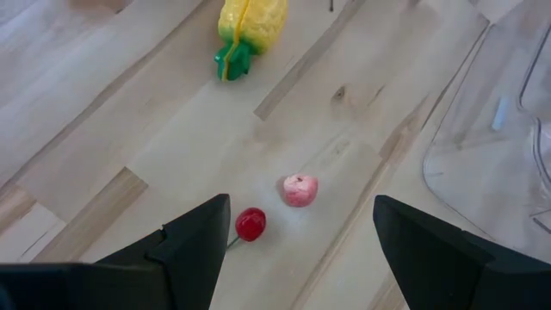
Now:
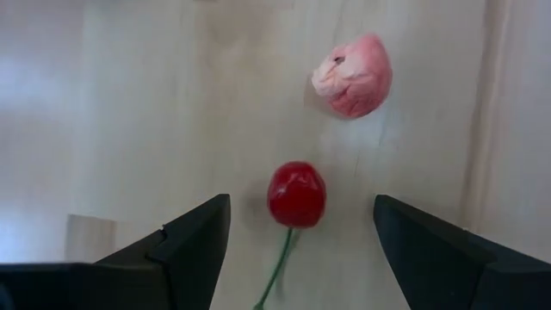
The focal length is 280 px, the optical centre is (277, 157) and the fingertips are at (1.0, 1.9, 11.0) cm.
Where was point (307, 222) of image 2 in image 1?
[250, 237]
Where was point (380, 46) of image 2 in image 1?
[316, 185]
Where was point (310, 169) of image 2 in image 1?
[263, 215]
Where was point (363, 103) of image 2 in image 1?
[298, 202]
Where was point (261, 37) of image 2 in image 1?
[273, 148]
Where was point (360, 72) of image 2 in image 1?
[304, 189]
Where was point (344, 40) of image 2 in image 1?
[305, 171]
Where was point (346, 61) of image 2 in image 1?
[302, 182]
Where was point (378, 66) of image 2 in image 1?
[311, 191]
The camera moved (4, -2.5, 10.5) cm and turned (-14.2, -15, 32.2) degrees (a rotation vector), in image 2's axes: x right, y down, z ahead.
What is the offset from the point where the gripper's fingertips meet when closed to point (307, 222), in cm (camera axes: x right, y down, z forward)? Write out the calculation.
Same point in image 1: (250, 237)
Lens distortion: small
Corrected for the turn = (250, 237) rotated by (14.2, 15, -32.2) degrees = (347, 152)
Shift in y = 152 - 222 = -70 px
Pixels from centre = 152 - 157 = -5 px
Depth = (focal length * move down - pixels from centre * move ahead) / shift = (280 * (-2.5) - (-5) * 10.5) / (-70) = (-700 - (-52.5)) / (-70) = -647.5 / (-70) = 9.2 cm
Right of the camera = (x - centre x) * depth / focal length = (307 - 277) * 9.2 / 280 = 1.0 cm
Down from the camera = (y - centre y) * depth / focal length = (222 - 157) * 9.2 / 280 = 2.1 cm
From the fingertips = (right, down, depth) - fingertips = (1.0, 2.1, 9.2) - (1.0, 1.9, 11.0) = (0.0, 0.2, -1.8) cm
Would closing now pinch that exact spot? yes
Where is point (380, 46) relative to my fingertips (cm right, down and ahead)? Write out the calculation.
Same point in image 1: (316, 185)
Lens distortion: small, but the shift is too small to rely on once the turn is undone
Depth ≈ 9.5 cm
Right of the camera = (x - centre x) * depth / focal length = (380 - 277) * 9.5 / 280 = 3.5 cm
Down from the camera = (y - centre y) * depth / focal length = (46 - 157) * 9.5 / 280 = -3.8 cm
From the fingertips = (right, down, depth) - fingertips = (3.5, -3.8, 9.5) - (1.0, 1.9, 11.0) = (2.5, -5.7, -1.5) cm
Would closing now pinch that exact spot? no
